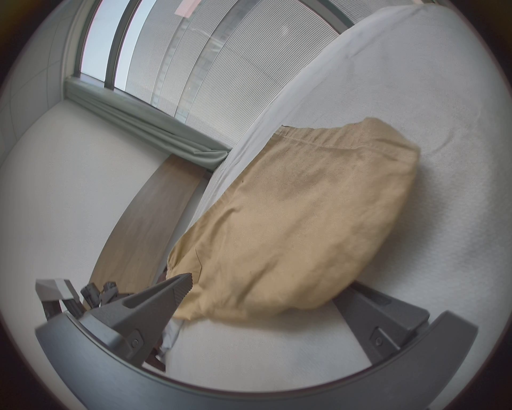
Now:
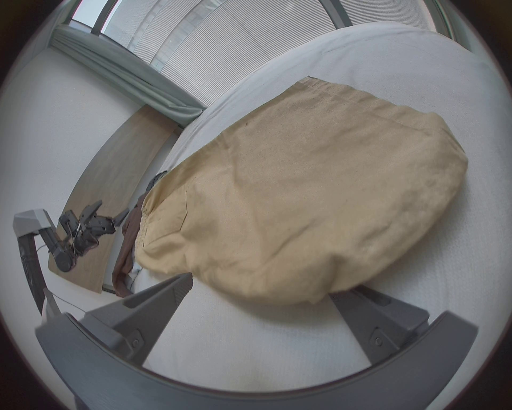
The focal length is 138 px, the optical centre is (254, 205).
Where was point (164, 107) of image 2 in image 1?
[189, 155]
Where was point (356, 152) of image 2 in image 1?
moved
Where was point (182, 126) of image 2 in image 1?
[210, 170]
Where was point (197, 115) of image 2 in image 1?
[223, 158]
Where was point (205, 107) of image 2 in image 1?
[229, 149]
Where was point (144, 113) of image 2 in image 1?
[172, 162]
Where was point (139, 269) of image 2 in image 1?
[168, 345]
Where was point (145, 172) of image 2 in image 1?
[177, 221]
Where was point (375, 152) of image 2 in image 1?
moved
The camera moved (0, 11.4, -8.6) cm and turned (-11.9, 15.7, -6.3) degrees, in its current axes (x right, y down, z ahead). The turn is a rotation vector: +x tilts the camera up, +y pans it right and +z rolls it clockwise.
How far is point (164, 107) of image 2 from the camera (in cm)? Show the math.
Same point in image 1: (189, 155)
Lens distortion: too large to triangulate
Estimated depth: about 88.7 cm
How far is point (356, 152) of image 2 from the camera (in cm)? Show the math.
Same point in image 1: it moved, so can't triangulate
Estimated depth: about 8.7 cm
